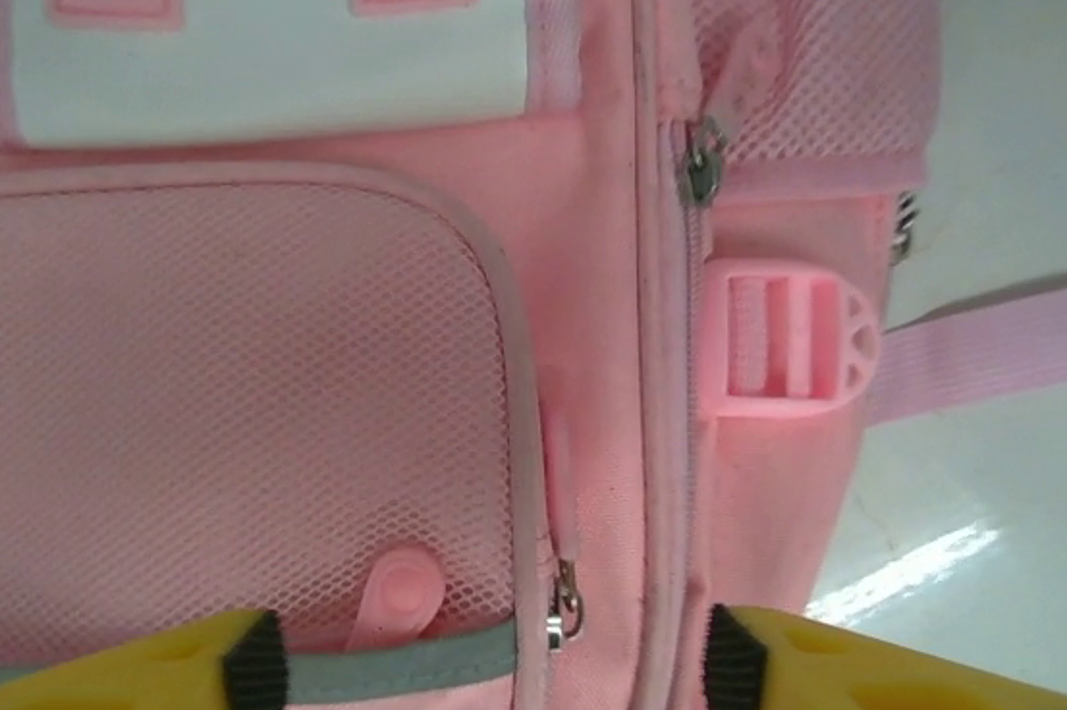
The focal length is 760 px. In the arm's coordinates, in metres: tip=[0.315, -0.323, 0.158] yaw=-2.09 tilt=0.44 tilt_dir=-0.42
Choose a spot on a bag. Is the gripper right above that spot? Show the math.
Bag: at (386, 273)
Where the gripper would land: (507, 552)
Error right in the picture ≈ -0.022 m
Error up in the picture ≈ 0.051 m
Picture right, in the arm's axes = (cos(yaw), sin(yaw)) = (cos(-2.09), sin(-2.09)) = (-0.496, -0.868)
Picture up, in the arm's axes = (-sin(yaw), cos(yaw)) = (0.868, -0.496)
Move = error right × picture right + error up × picture up = -0.022 × (-0.496, -0.868) + 0.051 × (0.868, -0.496) = (0.055, -0.006) m
Target = tip + move = (0.315, -0.323) + (0.055, -0.006) = (0.370, -0.329) m
Length of the move = √(0.055² + (-0.006)²) = 0.055 m
Lined up (within 0.02 m)? 0.055 ≥ 0.02, so no
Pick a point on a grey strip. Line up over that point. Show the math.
Grey strip: at (475, 658)
Where the gripper would land: (507, 552)
Error right in the picture ≈ -0.007 m
Error up in the picture ≈ -0.019 m
Picture right, in the arm's axes = (cos(yaw), sin(yaw)) = (cos(-2.09), sin(-2.09)) = (-0.496, -0.868)
Picture up, in the arm's axes = (-sin(yaw), cos(yaw)) = (0.868, -0.496)
Move = error right × picture right + error up × picture up = -0.007 × (-0.496, -0.868) + (-0.019) × (0.868, -0.496) = (-0.013, 0.015) m
Target = tip + move = (0.315, -0.323) + (-0.013, 0.015) = (0.302, -0.308) m
Length of the move = √((-0.013)² + 0.015²) = 0.01985 m
Already lined up (within 0.02 m)? 0.01985 < 0.02, so yes
